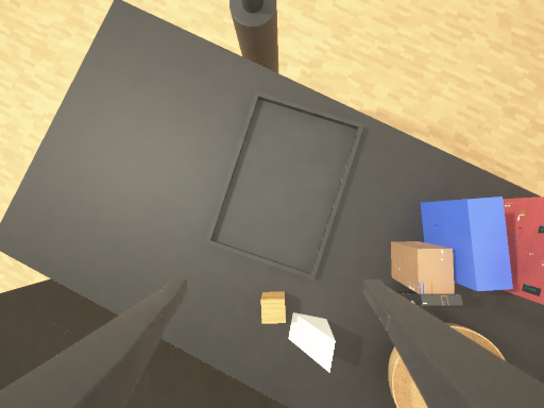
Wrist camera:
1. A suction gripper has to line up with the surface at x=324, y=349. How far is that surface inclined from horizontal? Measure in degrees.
52
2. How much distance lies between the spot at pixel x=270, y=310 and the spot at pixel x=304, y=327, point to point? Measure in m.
0.069
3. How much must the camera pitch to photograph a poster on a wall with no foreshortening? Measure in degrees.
87
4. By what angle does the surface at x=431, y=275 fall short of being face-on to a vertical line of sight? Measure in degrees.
0
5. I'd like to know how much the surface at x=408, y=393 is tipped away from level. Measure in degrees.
43
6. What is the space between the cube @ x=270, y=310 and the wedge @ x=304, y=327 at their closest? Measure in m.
0.013
